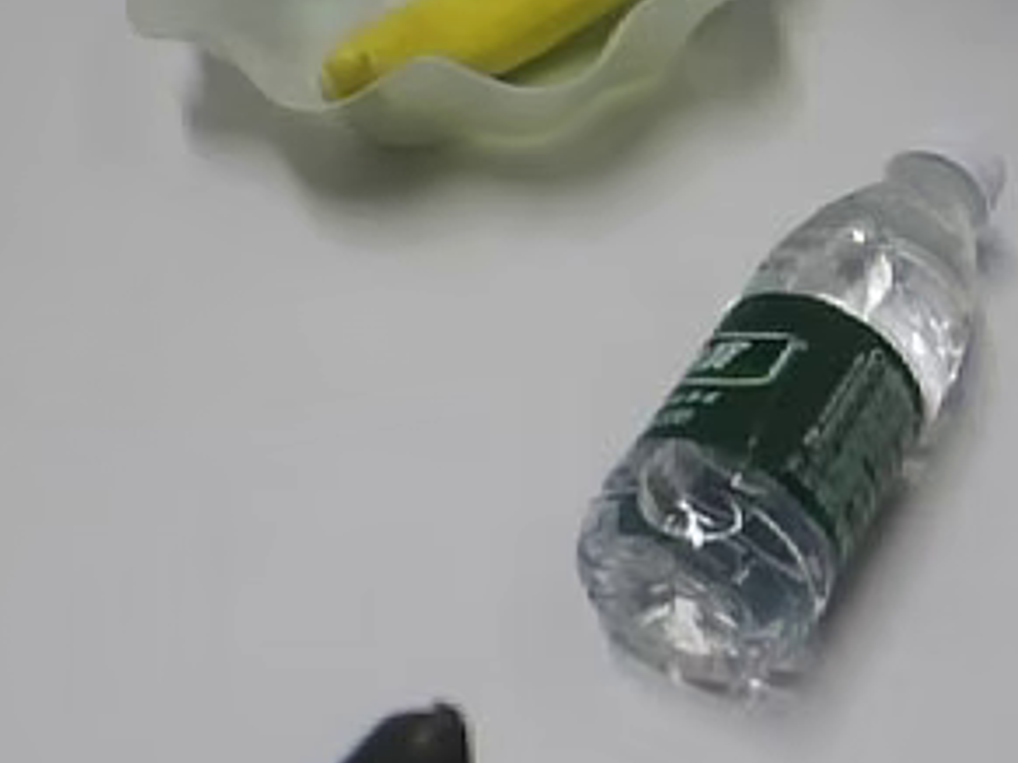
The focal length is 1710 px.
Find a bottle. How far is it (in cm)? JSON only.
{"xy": [732, 512], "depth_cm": 37.7}
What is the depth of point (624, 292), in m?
0.501
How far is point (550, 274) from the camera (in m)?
0.508
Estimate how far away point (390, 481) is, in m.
0.458
